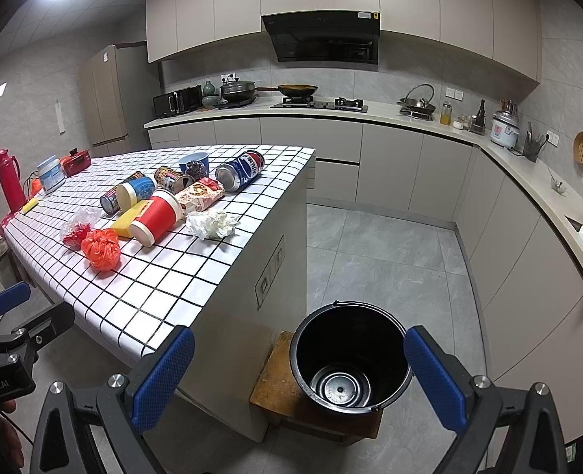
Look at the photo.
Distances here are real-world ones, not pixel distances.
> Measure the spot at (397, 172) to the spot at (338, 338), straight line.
1522 mm
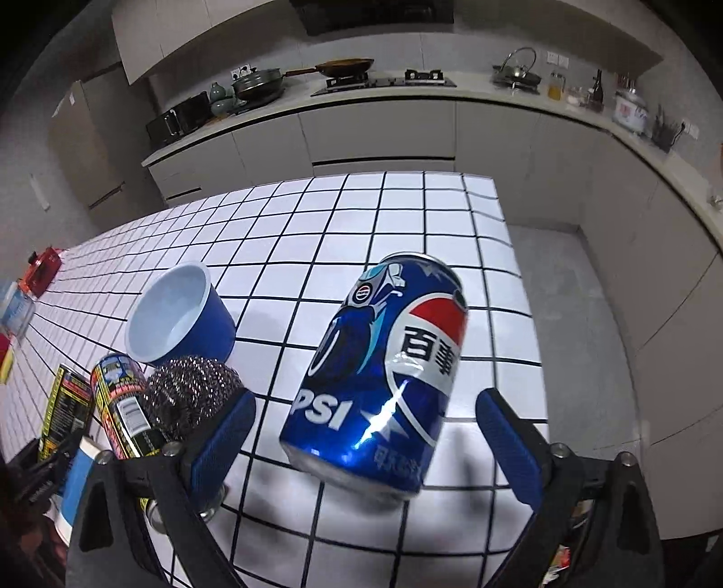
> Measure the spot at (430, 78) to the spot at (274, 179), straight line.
1091 mm
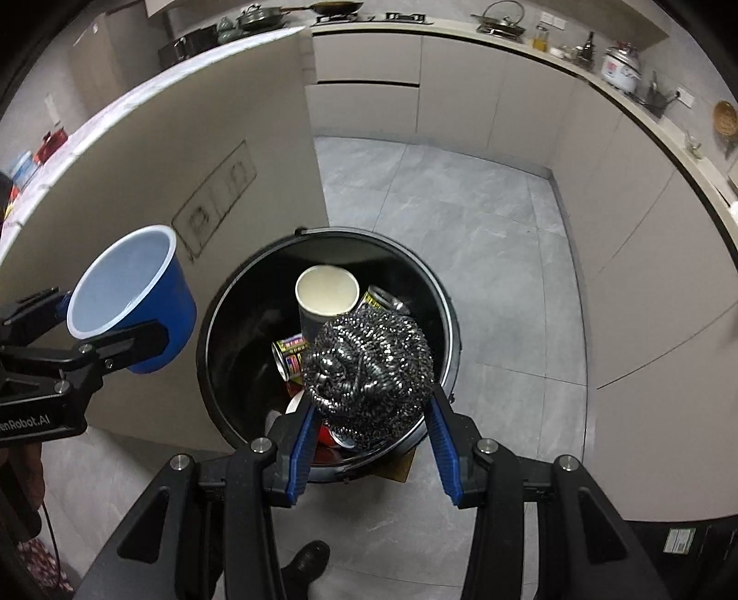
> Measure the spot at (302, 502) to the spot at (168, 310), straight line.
839 mm
